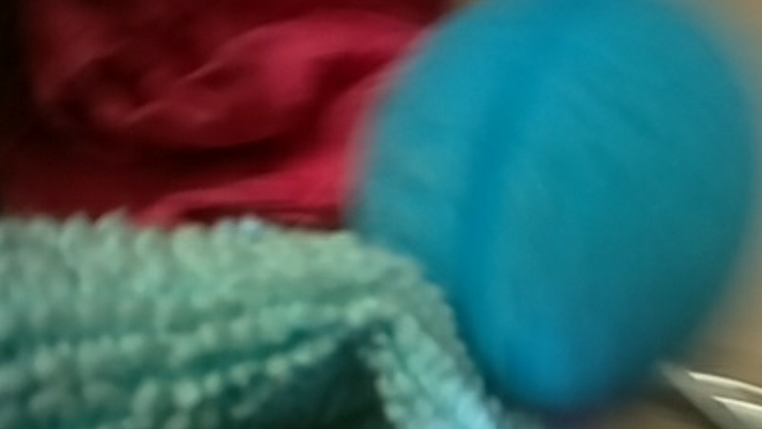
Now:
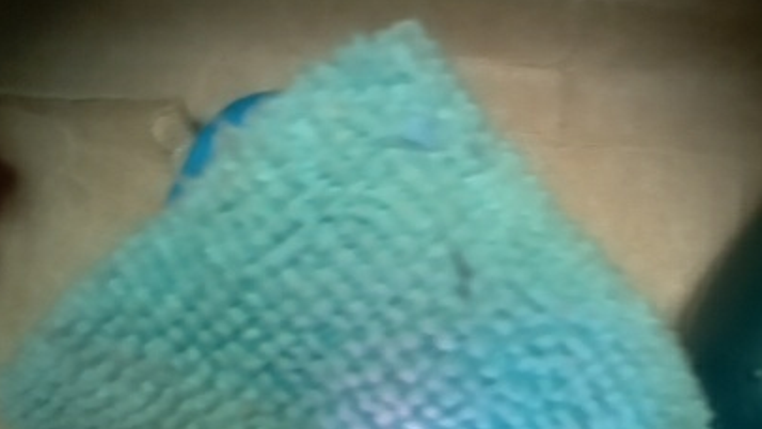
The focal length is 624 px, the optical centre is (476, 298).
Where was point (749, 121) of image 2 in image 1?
out of view
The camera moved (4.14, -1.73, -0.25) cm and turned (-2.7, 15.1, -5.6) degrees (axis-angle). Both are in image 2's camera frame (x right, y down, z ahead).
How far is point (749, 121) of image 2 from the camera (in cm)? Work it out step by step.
In image 1: out of view, so can't triangulate
Depth ≈ 9.5 cm
